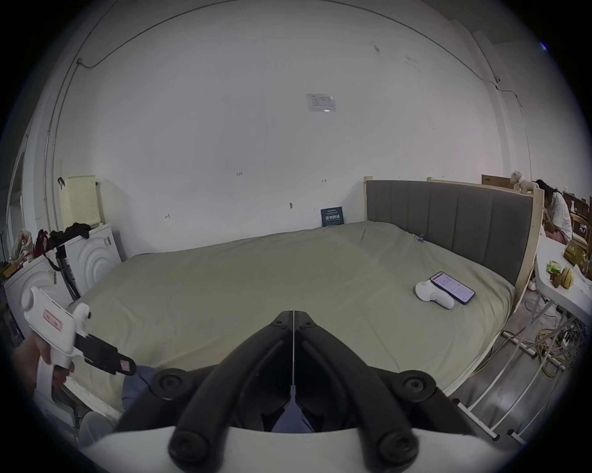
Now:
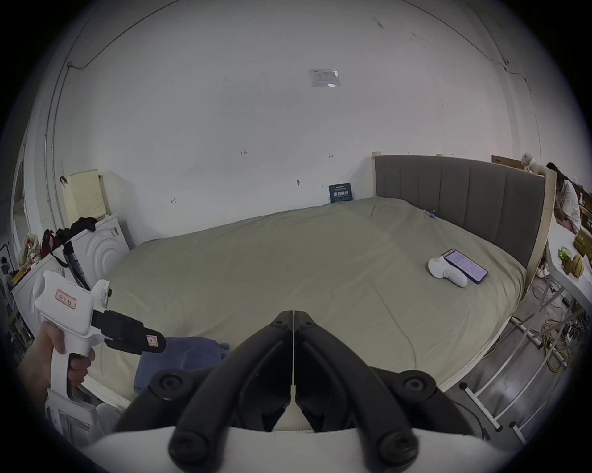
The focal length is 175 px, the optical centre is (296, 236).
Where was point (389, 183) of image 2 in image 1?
[380, 207]
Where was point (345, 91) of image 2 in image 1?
[340, 116]
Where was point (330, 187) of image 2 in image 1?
[322, 210]
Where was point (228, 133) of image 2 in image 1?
[225, 153]
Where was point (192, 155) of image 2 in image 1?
[189, 172]
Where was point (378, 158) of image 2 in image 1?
[369, 183]
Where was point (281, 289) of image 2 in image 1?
[271, 312]
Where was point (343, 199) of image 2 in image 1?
[334, 223]
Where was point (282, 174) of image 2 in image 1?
[275, 197]
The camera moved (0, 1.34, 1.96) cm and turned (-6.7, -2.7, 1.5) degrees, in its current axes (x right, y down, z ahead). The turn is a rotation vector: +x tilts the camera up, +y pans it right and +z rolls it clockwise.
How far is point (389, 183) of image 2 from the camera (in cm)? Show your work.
In image 1: (380, 207)
Lens distortion: too large to triangulate
Depth ~ 99.8 cm
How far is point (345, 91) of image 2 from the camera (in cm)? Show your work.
In image 1: (340, 116)
Lens distortion: too large to triangulate
Depth ~ 98.1 cm
